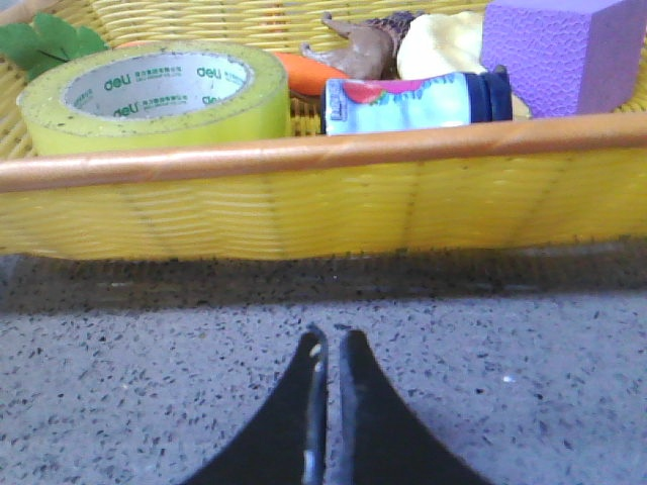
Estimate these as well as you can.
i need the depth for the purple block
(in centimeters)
24.8 centimetres.
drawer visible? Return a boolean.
False
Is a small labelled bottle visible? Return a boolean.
True
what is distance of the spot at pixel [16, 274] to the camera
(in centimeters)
21.1 centimetres.
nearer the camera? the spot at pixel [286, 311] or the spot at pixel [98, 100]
The spot at pixel [286, 311].
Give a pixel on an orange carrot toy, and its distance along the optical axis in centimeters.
[308, 71], 29.6 centimetres
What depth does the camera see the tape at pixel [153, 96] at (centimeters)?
26.0 centimetres.
